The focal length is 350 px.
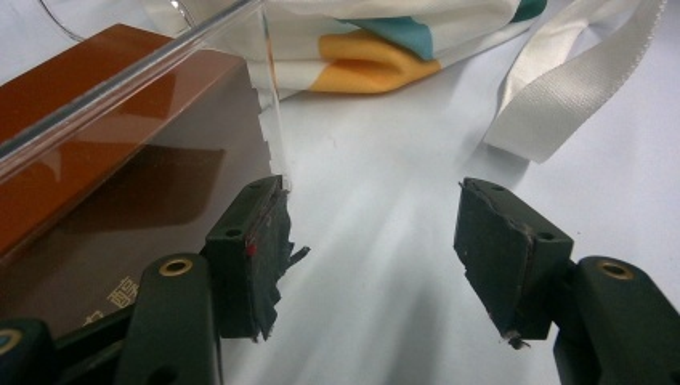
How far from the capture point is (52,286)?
0.222 feet

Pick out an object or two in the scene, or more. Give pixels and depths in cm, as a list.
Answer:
- brown box [105, 159]: 7.2 cm
- strap [562, 87]: 11.5 cm

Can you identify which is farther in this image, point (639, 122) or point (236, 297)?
point (639, 122)

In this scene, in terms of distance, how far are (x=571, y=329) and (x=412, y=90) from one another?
14.8cm

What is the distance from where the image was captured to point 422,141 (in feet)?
0.533

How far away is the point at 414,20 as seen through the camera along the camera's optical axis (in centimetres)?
15.5

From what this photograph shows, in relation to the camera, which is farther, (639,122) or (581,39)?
(581,39)

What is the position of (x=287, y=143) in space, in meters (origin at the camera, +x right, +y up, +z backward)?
(-0.024, 0.023, -0.160)

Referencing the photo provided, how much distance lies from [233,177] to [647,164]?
17.8cm

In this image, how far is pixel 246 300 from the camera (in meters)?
0.061

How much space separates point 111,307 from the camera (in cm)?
8.2

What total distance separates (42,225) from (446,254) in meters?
0.115

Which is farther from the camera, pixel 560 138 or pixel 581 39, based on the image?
pixel 581 39

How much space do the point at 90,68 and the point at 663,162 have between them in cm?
22.4

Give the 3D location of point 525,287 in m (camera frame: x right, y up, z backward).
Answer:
(0.035, -0.018, -0.066)

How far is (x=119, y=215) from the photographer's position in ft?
0.252

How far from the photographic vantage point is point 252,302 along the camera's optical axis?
0.202 ft

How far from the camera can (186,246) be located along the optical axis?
0.101 m
